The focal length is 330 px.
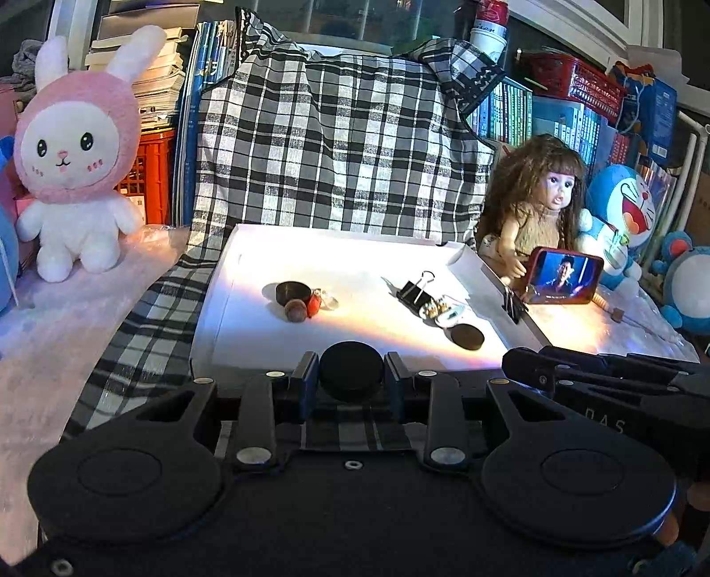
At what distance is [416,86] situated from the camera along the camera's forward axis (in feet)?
1.287

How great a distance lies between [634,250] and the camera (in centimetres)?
46.9

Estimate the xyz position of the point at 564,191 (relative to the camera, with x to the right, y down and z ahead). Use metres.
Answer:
(0.311, -0.129, 0.404)

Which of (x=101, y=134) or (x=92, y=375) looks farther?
(x=101, y=134)

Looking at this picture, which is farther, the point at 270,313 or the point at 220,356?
the point at 270,313

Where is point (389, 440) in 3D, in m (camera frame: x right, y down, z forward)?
(0.024, 0.106, 0.199)

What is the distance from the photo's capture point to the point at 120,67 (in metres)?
0.239

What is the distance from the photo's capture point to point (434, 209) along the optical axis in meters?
0.440

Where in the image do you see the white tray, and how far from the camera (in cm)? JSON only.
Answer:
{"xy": [249, 351], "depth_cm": 24.9}

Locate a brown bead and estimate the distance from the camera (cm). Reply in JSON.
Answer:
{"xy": [296, 310], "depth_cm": 28.4}

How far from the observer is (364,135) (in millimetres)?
399

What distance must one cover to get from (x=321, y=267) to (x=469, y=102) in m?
0.294

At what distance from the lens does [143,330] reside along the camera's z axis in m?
0.238

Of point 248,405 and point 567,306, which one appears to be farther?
point 567,306

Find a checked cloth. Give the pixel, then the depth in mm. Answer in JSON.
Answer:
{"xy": [147, 320], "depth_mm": 250}

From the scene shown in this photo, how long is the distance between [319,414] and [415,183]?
32.4cm

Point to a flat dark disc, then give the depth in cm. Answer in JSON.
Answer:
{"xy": [467, 336], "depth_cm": 30.6}

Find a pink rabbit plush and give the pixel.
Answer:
(76, 151)

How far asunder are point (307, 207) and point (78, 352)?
30.3 centimetres

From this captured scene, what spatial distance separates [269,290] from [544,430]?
291 mm

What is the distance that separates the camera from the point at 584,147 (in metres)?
0.512

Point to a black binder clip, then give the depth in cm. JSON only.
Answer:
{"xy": [414, 291], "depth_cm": 34.5}

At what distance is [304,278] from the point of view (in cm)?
35.1
